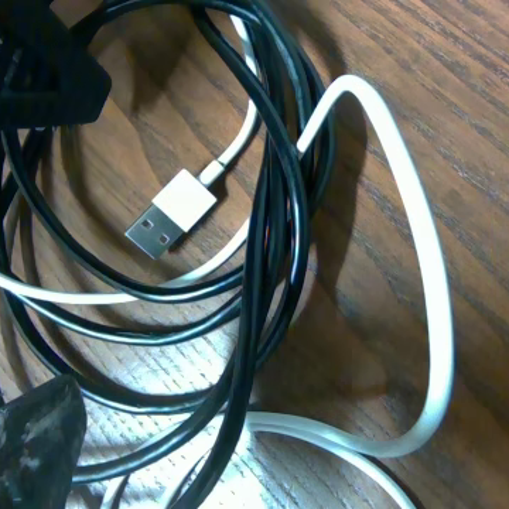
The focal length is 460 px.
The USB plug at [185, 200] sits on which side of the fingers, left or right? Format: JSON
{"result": "left"}
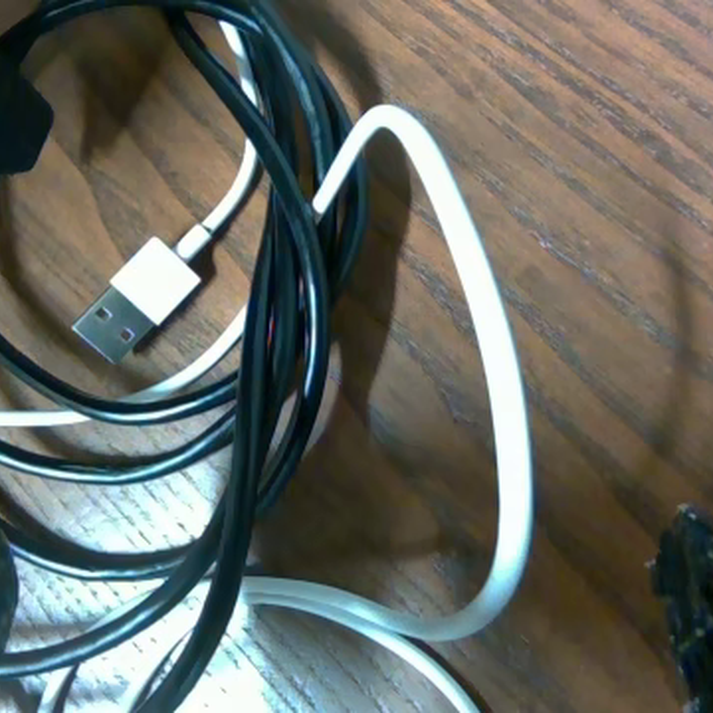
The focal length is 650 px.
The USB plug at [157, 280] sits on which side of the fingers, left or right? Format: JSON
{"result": "left"}
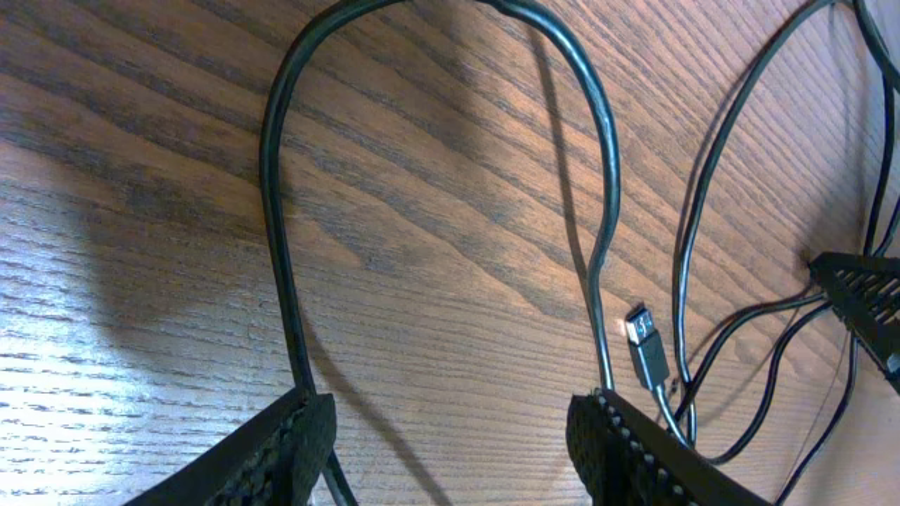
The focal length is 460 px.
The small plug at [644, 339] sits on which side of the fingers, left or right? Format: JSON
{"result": "right"}
